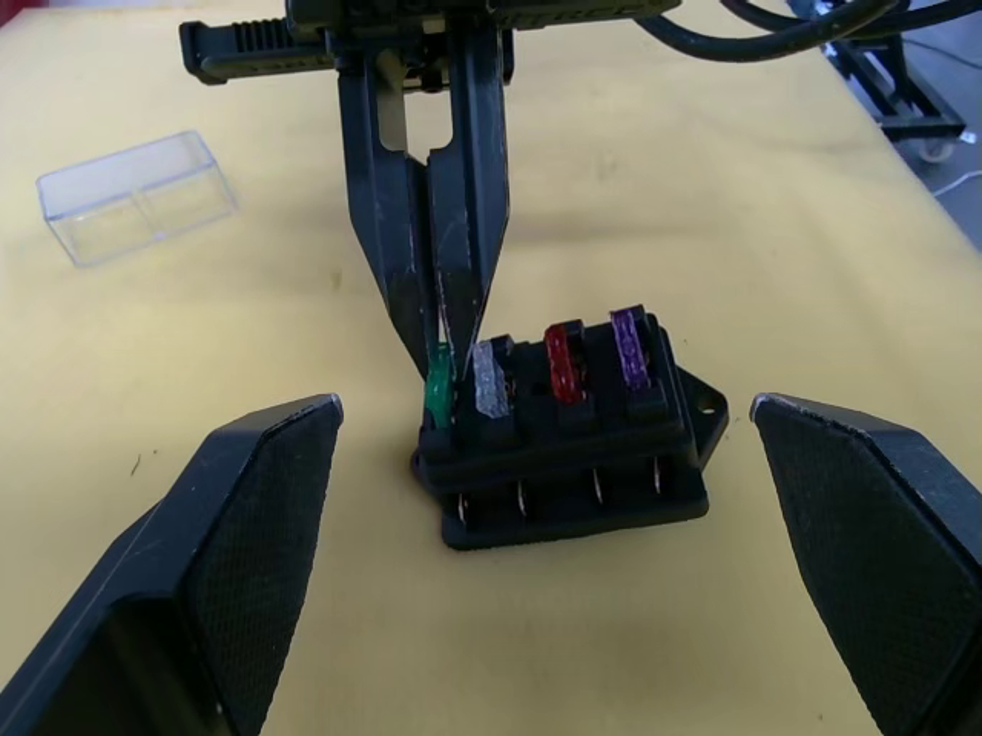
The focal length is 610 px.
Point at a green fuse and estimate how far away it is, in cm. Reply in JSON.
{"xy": [438, 382], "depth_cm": 13.9}
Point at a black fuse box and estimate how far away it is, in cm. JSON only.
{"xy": [550, 471], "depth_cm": 13.4}
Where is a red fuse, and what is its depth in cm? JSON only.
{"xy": [568, 390], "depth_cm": 13.5}
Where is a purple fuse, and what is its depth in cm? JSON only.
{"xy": [622, 321], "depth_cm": 14.3}
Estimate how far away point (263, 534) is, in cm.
7.2
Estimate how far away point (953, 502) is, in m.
0.064
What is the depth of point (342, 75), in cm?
12.7
